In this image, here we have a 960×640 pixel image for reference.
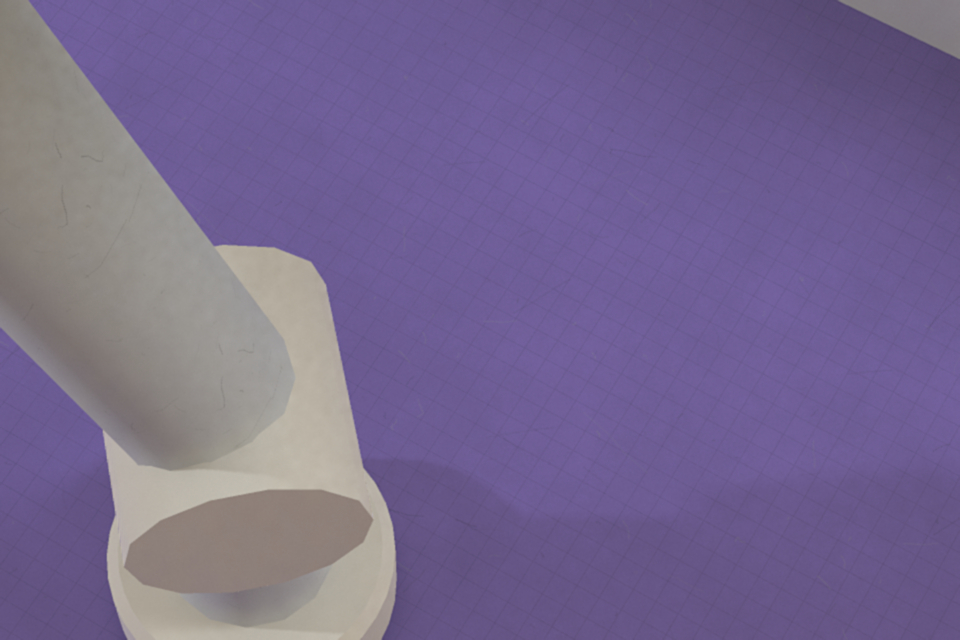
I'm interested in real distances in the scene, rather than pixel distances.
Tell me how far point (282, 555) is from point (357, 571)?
91 millimetres

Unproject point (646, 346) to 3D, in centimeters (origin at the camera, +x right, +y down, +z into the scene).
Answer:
(6.0, 1.0, 91.2)

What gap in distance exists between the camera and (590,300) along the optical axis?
92.0 cm

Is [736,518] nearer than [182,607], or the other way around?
[182,607]

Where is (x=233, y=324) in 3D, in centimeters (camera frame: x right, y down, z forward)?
(-6.5, 0.1, 67.4)

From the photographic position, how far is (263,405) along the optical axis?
70.3 cm

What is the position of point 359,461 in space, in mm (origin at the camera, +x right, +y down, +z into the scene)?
(-35, 41, 740)

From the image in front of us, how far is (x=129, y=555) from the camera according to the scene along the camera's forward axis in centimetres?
72.2

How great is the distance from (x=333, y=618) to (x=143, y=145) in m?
0.22

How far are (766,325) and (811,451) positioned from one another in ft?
0.17

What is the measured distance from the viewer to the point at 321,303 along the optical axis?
75.3cm

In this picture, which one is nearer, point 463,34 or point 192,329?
point 192,329

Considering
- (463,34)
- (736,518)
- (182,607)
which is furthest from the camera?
(463,34)

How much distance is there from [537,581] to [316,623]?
8.6cm

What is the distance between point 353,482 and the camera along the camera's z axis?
28.45 inches

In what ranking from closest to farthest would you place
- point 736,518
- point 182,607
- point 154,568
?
point 154,568, point 182,607, point 736,518

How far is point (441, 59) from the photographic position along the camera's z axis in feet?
3.17

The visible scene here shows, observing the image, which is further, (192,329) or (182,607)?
(182,607)

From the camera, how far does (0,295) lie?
1.973 ft

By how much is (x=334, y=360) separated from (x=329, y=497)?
0.164 feet

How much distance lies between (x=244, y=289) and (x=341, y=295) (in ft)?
0.74

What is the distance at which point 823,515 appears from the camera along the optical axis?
88.3cm

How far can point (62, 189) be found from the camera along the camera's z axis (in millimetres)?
576
